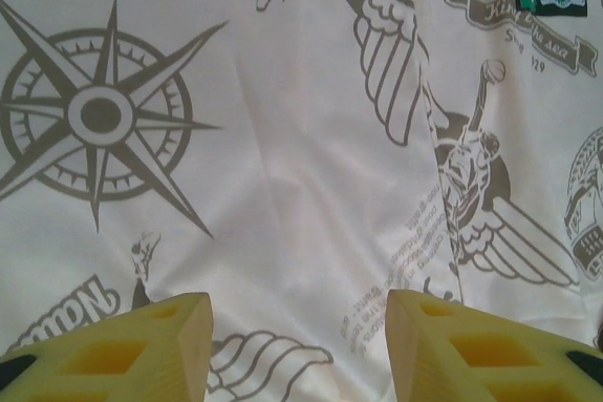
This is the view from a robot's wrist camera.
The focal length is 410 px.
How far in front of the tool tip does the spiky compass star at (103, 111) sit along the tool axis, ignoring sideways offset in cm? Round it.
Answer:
About 9 cm.
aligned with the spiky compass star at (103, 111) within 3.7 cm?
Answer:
No.
